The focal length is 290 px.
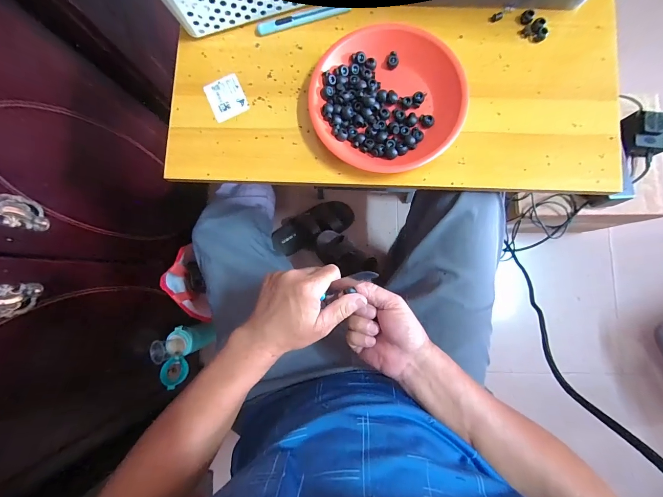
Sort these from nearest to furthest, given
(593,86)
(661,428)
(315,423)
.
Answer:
(315,423), (593,86), (661,428)

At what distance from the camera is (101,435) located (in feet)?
1.670

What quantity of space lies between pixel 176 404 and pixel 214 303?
0.214 metres

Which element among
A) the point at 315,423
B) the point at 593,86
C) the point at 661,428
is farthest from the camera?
the point at 661,428

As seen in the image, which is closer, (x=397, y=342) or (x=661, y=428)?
(x=397, y=342)

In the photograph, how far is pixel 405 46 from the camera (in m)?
0.388

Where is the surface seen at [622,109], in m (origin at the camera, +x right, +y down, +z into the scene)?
(0.635, -0.303, 0.638)

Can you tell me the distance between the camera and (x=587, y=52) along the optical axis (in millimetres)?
392

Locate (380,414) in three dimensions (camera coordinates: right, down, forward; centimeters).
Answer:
(5.1, 17.0, 29.9)

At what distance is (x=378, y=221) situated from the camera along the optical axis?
0.878m

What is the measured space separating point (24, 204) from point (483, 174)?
61.2 centimetres

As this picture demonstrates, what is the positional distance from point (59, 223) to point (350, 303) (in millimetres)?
455

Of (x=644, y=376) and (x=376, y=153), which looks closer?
(x=376, y=153)

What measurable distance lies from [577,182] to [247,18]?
498 mm

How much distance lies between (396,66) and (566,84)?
224mm

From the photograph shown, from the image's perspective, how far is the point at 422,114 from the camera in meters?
0.387

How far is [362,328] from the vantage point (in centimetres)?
34.6

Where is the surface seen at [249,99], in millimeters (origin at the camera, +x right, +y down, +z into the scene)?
(-116, -209, 412)

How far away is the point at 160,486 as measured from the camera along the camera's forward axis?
28.3 cm

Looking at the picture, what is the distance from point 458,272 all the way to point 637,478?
100.8 cm

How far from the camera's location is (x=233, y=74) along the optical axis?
419mm

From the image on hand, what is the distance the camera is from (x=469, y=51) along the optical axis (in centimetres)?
40.3

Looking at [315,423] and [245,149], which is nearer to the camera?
[315,423]
